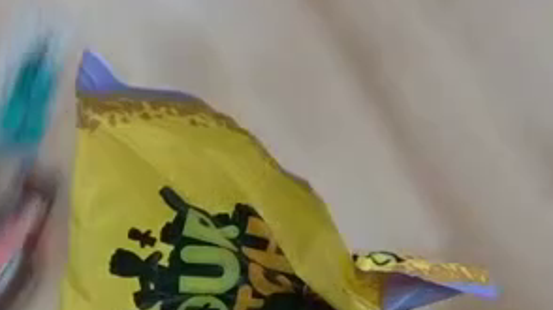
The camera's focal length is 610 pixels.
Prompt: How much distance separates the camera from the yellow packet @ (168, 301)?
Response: 0.112 m

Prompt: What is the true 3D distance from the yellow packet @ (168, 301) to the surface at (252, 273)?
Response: 0.017 m

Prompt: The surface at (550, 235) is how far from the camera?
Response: 0.221 m

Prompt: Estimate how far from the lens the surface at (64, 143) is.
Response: 0.283 m

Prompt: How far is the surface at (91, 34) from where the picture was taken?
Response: 0.297 m

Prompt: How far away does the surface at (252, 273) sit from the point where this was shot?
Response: 0.109 m

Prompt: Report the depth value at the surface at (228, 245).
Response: 0.109 m

